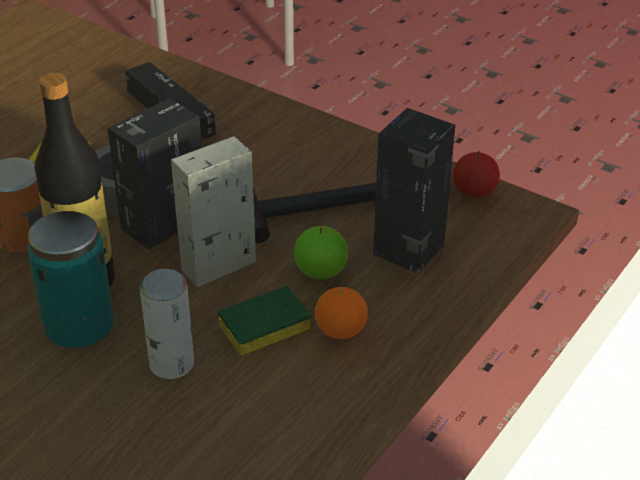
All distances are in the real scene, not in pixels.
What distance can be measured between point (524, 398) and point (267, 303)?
120.6 cm

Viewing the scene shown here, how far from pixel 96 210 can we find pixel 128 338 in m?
0.16

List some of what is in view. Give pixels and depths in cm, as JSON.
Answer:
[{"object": "box", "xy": [163, 87], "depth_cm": 180.1}]

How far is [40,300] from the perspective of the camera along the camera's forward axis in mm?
1379

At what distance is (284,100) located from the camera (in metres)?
1.85

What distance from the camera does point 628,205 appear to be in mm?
3033

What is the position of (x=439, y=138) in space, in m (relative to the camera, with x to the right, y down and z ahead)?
(0.146, -0.124, 1.419)

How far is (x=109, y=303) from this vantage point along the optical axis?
141.4 cm

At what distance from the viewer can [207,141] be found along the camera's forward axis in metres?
1.76

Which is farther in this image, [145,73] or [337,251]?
[145,73]

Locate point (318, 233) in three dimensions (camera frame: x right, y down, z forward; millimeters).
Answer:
(-2, -8, 1485)

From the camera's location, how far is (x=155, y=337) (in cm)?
133.0

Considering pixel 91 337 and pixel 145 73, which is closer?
pixel 91 337

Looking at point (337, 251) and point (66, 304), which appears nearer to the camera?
point (66, 304)

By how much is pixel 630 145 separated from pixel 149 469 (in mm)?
2297

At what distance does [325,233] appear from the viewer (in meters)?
1.49

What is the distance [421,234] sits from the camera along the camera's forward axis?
58.31 inches

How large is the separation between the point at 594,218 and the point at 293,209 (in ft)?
5.16
